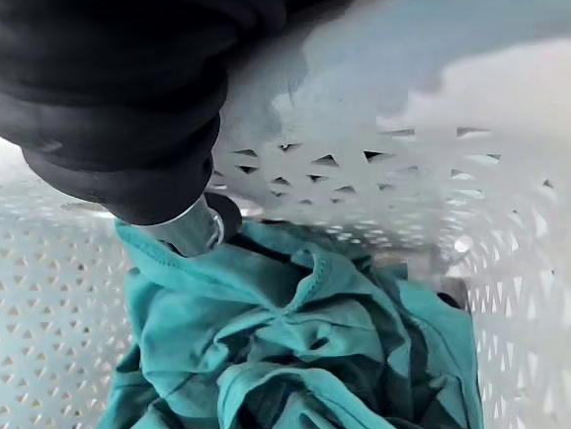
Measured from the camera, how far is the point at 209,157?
0.217 feet

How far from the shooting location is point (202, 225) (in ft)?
0.284

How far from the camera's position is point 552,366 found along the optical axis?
0.085 metres

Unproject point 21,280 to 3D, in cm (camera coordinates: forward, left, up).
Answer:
(17.7, 16.4, -4.1)

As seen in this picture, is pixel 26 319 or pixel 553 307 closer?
pixel 553 307

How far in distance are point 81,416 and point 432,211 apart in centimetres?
25.1

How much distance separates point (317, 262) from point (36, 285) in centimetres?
18.2

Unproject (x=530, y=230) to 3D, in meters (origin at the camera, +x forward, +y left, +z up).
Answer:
(0.094, -0.075, -0.005)

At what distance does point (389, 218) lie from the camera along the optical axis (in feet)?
0.420

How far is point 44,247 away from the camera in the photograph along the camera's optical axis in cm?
18.5

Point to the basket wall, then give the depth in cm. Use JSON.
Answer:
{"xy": [410, 142], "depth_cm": 7.2}

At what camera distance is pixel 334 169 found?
88 millimetres

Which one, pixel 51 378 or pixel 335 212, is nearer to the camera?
pixel 335 212

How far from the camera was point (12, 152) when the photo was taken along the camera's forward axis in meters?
0.097

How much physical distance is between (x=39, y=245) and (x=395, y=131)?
216 mm

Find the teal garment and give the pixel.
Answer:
(291, 361)

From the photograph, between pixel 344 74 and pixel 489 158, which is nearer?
pixel 344 74

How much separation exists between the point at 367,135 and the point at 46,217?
0.635ft

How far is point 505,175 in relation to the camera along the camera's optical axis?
0.082 meters
